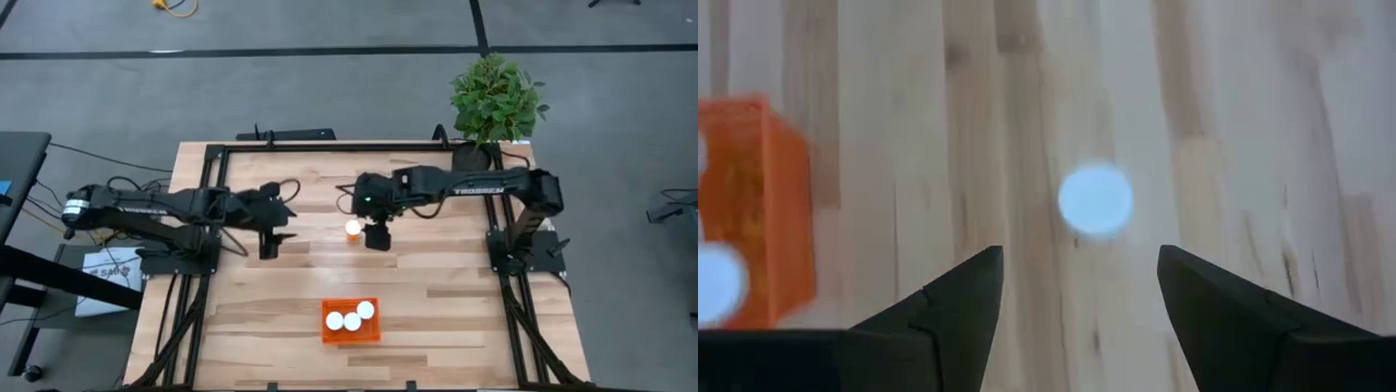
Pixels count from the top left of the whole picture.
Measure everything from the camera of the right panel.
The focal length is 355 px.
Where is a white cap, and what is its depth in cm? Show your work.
Position in the image: (1095, 200)
Opposite edges: (1095, 162), (1095, 239)
Span in the image = 239 - 162 = 77 px
Physical span: about 4.6 cm
Depth = focal length * physical span / span in the image = 355 * 4.6 / 77 = 21.2 cm
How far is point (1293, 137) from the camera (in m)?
0.281
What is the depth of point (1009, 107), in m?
0.285
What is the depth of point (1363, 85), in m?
0.286
